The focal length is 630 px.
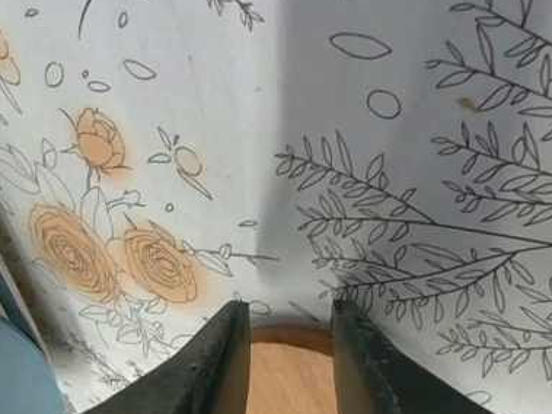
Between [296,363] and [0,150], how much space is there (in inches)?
4.38

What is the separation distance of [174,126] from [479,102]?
0.235 feet

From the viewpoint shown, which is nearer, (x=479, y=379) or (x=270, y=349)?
(x=479, y=379)

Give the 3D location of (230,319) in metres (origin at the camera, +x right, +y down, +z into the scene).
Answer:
(-0.009, 0.022, 0.124)

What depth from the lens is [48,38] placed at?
0.505 feet

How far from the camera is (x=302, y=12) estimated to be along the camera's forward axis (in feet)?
0.370

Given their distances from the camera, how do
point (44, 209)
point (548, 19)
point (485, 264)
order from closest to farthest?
point (548, 19) → point (485, 264) → point (44, 209)

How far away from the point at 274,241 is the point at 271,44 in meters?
0.049

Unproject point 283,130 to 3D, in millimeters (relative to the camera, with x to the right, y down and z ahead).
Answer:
(2, -16, 130)

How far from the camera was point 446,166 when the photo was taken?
113 mm

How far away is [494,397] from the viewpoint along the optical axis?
0.138 m

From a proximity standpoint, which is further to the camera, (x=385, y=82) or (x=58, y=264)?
(x=58, y=264)

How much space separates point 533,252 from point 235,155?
0.066 meters

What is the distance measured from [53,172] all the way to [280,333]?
81mm

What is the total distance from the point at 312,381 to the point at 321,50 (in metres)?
0.088

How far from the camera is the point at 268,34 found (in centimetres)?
11.9

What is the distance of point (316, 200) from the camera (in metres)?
0.135

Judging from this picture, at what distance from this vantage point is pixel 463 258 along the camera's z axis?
4.80 inches

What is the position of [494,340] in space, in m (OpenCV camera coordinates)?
(0.046, 0.028, 0.129)

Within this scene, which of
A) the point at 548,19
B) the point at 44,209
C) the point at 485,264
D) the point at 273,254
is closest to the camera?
the point at 548,19

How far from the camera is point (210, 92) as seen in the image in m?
0.135

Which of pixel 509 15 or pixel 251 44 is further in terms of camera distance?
pixel 251 44

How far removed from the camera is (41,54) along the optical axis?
15.9cm
